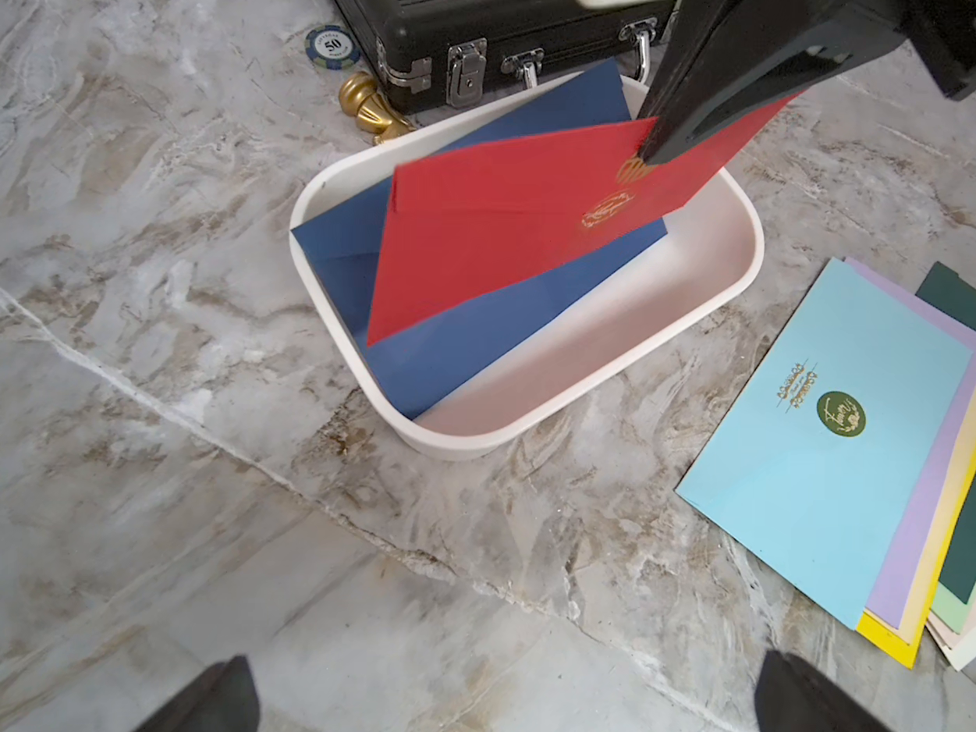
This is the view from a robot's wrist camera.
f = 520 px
Query: With respect to the gripper's fingertips, which is farther: the red envelope located at [497, 247] or the navy envelope located at [465, 363]?
Result: The navy envelope
Query: Looking from the gripper camera, is the poker chip or the light blue envelope located at [821, 469] the one closer to the fingertips?
Result: The light blue envelope
Query: If we want the gripper closer to the round green seal, do we nudge it right or left?
Result: Right
Query: For moving the light blue envelope located at [821, 469] to the gold chess knight, state the direction in the image: up or down.
Result: Up
Query: In this photo, would you say the poker chip is down or up from the round green seal?
Result: Up
Query: Moving the light blue envelope located at [821, 469] horizontally to reach the gold chess knight: right or left?
Result: Left
Query: So to get the round green seal to the red envelope located at [497, 247], are we moving it closer to the camera or farther from the camera?
Result: Closer
Query: Hey, if I nudge the gripper 40 centimeters forward, are the fingertips going to end up past the gold chess knight?
Result: Yes
